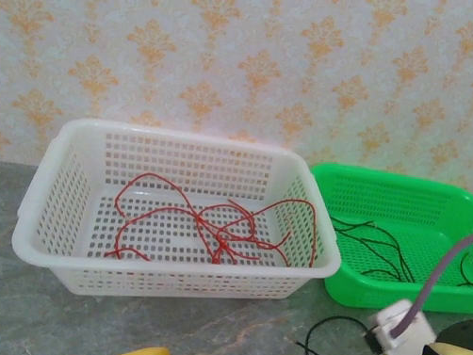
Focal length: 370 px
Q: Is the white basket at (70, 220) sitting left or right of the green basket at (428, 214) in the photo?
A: Left.
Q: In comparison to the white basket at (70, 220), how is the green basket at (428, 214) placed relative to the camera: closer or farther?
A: Farther.
